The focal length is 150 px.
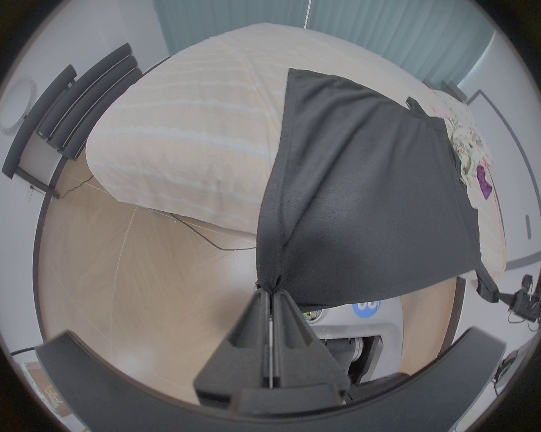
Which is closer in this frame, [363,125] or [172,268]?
[363,125]

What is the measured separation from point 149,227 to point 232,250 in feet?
1.344

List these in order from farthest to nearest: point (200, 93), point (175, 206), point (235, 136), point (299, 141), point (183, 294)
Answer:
point (183, 294) → point (175, 206) → point (200, 93) → point (235, 136) → point (299, 141)

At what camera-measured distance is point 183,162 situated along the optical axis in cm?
18.5

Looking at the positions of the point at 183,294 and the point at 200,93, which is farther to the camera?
the point at 183,294

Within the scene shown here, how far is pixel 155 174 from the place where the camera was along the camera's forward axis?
0.201m

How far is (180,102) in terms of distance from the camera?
0.653 ft

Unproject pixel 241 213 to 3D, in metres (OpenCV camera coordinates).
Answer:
(-0.050, -0.004, 0.252)

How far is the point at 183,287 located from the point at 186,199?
44.9cm

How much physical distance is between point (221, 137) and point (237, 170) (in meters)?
0.055

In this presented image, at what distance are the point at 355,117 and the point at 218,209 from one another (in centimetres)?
29.7

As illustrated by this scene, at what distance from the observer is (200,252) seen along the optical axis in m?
0.547

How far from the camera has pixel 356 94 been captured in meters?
0.230

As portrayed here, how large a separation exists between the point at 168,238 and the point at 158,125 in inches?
20.07

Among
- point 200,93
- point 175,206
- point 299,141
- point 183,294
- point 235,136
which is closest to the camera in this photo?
point 299,141

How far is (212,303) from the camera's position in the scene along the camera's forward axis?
0.495 m

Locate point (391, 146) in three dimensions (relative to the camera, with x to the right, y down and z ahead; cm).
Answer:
(21.4, -12.1, 19.5)

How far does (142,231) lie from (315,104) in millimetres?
793

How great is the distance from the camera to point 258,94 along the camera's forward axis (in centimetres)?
21.3

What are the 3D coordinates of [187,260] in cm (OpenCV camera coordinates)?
(-33.3, 18.3, 53.2)

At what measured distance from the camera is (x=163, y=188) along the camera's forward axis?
9.17 inches

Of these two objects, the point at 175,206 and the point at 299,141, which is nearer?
the point at 299,141

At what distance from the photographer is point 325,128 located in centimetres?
18.9
